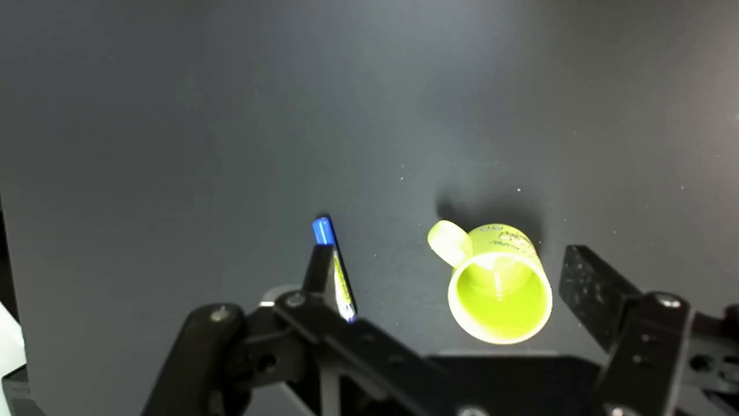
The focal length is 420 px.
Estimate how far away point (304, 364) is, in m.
0.117
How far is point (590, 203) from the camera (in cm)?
42.0
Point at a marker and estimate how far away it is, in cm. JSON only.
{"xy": [321, 224], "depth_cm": 47.9}
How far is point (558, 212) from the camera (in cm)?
42.9
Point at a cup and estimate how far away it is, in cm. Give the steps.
Pixel: (499, 296)
Edge pixels: (477, 227), (515, 342)
Span in pixels = √((515 − 477)² + (342 − 227)²) = 121 px
Real span ≈ 11.7 cm
Distance from the camera = focal length × real span ÷ span in pixels = 420 × 11.7 ÷ 121 = 40.6 cm
